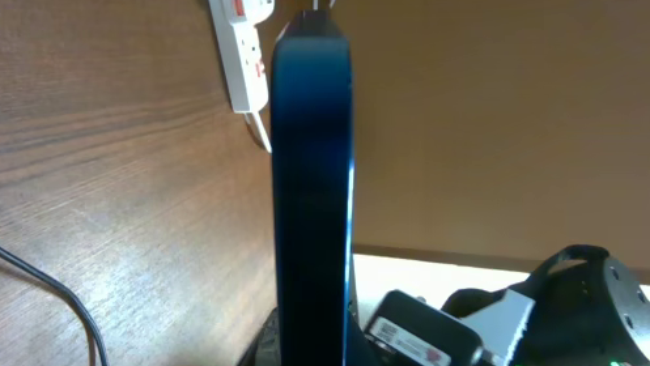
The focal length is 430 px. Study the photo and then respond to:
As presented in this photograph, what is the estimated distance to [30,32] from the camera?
268 millimetres

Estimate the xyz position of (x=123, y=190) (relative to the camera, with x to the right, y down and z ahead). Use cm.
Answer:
(-16.6, 0.6, 34.4)

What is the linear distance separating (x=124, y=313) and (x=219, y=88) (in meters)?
0.255

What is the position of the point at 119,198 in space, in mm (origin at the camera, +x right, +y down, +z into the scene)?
(-167, 12, 340)

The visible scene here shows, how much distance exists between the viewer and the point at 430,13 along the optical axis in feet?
2.701

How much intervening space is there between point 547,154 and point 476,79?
203mm

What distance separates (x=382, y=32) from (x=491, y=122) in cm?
28.3

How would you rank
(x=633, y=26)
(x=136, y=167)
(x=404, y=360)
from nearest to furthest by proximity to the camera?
(x=404, y=360) < (x=136, y=167) < (x=633, y=26)

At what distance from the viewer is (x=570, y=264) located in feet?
0.857

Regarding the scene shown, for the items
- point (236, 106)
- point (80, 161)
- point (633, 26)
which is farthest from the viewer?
point (633, 26)

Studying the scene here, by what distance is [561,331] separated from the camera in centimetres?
22.5

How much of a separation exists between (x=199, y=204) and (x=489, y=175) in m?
0.646

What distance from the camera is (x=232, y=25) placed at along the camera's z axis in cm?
45.7

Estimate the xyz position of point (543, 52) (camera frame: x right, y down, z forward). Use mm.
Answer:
(402, -240, 786)

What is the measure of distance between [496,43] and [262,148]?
0.513 metres

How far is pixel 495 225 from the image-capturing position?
0.912 meters

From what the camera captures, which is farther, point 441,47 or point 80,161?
point 441,47

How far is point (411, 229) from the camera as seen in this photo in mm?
971

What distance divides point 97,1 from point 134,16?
1.51 inches

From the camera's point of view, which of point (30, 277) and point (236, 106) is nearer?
point (30, 277)

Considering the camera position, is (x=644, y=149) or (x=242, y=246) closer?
(x=242, y=246)

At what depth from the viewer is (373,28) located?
864 millimetres

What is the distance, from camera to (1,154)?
0.251m
